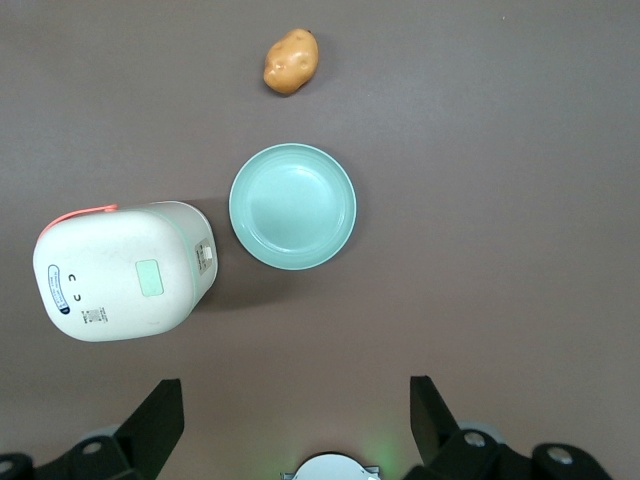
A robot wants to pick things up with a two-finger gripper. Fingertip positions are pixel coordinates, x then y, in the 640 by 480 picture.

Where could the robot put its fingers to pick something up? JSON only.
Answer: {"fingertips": [[273, 40], [311, 88]]}

